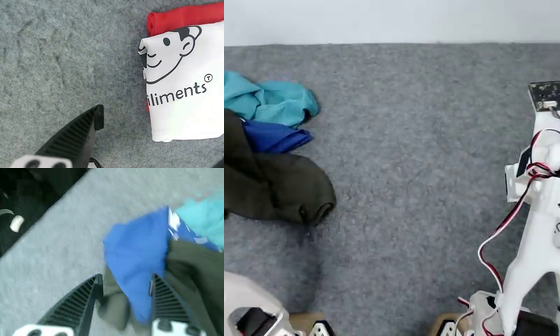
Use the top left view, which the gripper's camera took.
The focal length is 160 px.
Work out how far the folded red shirt at (175, 17) is from the camera's viewpoint. A rough figure will do.
=> From where the picture was taken, the folded red shirt at (175, 17) is about 225 millimeters away.
Depth to point (52, 29), please. A rough figure will do.
=> Point (52, 29) has a depth from the camera of 238 millimeters.
Say the depth of the folded white shirt at (182, 87). A rough figure will do.
=> The image puts the folded white shirt at (182, 87) at a depth of 223 millimeters.
I'd like the distance from the camera to point (53, 119). A rough figure will do.
=> The distance between the lens and point (53, 119) is 259 millimeters.
Distance of point (165, 101) from the lens? A rough figure will do.
=> The camera sees point (165, 101) at a depth of 227 millimeters.
What distance is point (130, 155) from the camera at? A rough figure will do.
=> From where the picture was taken, point (130, 155) is about 281 millimeters away.
